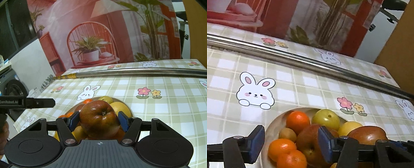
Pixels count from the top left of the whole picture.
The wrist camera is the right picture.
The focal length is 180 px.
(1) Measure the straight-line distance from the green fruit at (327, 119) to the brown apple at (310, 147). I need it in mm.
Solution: Looks like 69 mm.
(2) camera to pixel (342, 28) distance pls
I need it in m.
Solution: I'd estimate 0.787 m.
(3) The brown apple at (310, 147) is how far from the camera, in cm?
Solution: It's 21.7 cm away.
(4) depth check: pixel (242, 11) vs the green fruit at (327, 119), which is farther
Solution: Pixel (242, 11) lies farther out.
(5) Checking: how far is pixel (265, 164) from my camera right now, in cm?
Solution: It's 20.4 cm away.
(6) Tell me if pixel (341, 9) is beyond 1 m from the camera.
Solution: No
